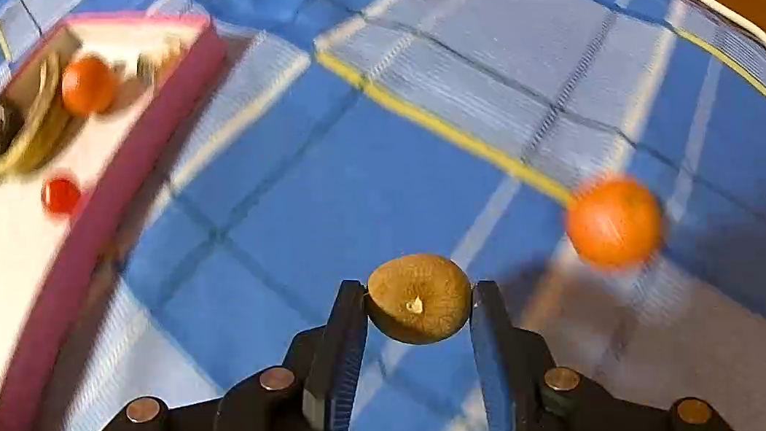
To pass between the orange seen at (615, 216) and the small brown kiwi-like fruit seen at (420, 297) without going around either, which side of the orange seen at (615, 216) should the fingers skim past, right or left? left
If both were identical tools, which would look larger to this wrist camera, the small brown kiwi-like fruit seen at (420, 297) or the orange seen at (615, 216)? the small brown kiwi-like fruit
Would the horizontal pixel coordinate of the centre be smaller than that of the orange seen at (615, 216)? yes
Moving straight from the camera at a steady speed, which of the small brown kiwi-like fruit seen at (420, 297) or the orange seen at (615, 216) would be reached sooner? the small brown kiwi-like fruit
